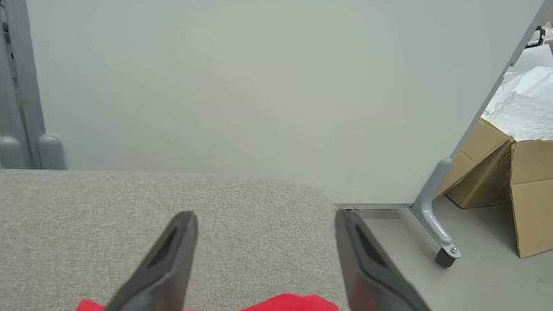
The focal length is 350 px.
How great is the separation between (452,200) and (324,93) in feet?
2.765

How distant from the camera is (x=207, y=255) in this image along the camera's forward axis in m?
0.294

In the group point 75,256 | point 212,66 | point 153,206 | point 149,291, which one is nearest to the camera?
point 149,291

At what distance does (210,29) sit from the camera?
1.805ft

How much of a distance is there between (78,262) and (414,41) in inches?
24.11

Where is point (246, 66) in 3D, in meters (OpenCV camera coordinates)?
(-0.050, -0.148, 0.597)

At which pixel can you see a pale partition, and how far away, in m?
(260, 60), 0.596 m

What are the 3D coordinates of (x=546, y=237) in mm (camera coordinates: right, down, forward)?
(857, 261, 1127)

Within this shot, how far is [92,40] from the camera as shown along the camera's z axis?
51.2 cm

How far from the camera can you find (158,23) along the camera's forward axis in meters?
0.527

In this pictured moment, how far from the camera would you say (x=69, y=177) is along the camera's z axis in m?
0.337

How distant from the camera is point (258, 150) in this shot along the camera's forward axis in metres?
0.705

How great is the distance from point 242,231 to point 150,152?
0.383m

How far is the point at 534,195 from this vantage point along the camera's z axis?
107.6 cm

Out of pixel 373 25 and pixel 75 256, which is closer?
pixel 75 256

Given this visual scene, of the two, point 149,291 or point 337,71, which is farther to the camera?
point 337,71

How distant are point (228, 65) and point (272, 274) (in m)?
0.393

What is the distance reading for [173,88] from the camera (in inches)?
23.15

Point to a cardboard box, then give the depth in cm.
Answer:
[543,181], 107.7 cm
